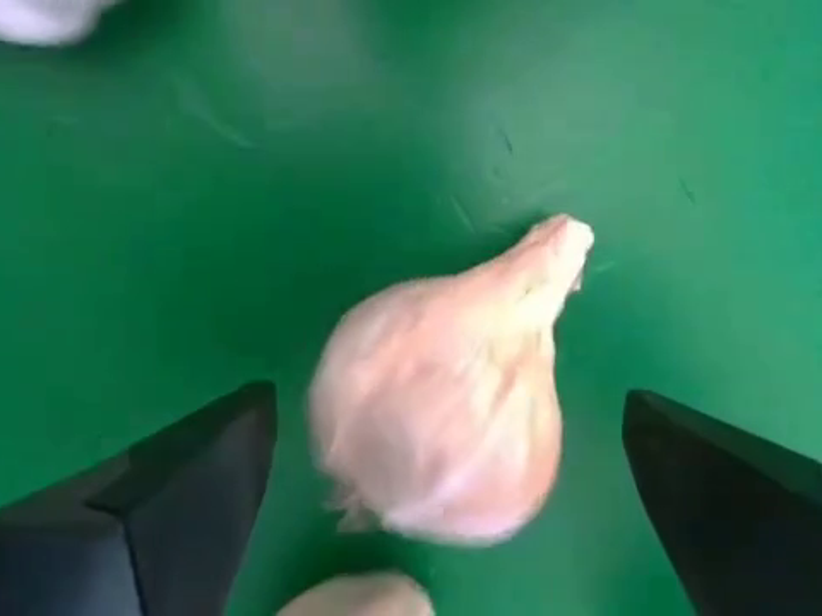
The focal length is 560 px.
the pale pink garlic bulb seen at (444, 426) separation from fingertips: 0.026 m
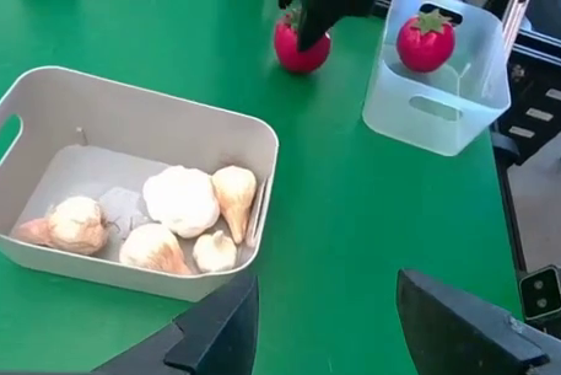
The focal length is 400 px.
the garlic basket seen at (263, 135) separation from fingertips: 0.235 m
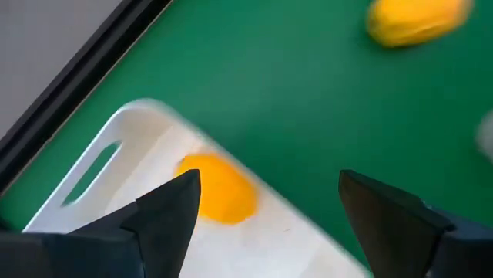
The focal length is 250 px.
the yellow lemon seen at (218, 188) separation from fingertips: 0.076 m
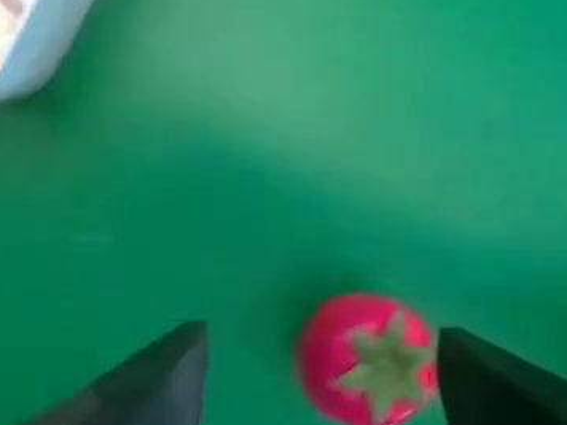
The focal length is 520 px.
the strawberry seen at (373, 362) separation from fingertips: 0.128 m
